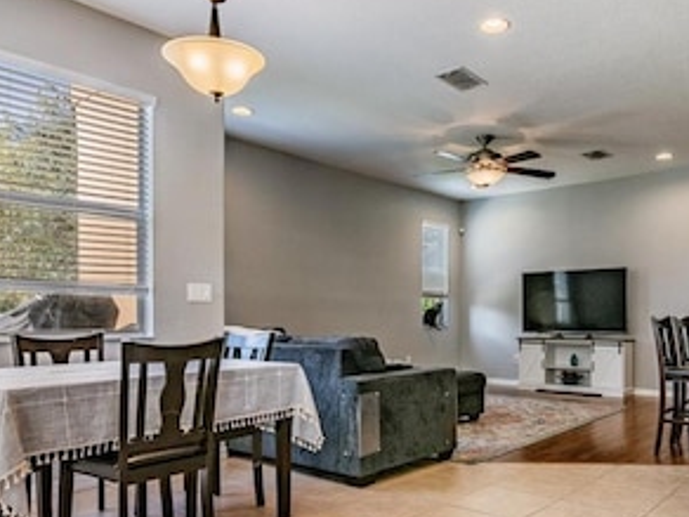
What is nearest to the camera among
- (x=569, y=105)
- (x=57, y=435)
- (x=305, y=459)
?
(x=57, y=435)

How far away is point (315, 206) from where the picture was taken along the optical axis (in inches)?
289

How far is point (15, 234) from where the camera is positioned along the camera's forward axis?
3.69m

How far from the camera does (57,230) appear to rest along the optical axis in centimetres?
384

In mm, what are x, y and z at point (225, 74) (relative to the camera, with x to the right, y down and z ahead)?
(-511, -832, 2863)

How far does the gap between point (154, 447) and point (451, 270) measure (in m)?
7.14

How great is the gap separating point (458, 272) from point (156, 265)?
5891mm

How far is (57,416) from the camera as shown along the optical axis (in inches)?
90.2

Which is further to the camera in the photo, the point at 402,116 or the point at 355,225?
the point at 355,225

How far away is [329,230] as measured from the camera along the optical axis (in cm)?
748

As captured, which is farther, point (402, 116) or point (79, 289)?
point (402, 116)

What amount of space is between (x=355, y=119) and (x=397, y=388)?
294cm

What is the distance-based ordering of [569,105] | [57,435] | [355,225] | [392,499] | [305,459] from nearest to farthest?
[57,435] → [392,499] → [305,459] → [569,105] → [355,225]

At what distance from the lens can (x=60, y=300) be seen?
383cm

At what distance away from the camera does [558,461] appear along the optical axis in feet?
12.6

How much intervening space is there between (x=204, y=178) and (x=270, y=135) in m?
2.17

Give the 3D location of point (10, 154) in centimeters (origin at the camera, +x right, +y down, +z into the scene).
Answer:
(-184, -57, 371)

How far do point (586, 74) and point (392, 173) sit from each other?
359 centimetres

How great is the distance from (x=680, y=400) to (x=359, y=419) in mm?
2783

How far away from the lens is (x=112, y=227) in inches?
160

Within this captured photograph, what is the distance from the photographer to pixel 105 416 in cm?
240

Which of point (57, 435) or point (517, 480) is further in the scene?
point (517, 480)

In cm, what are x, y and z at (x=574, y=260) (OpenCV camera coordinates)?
(327, 4, 783)
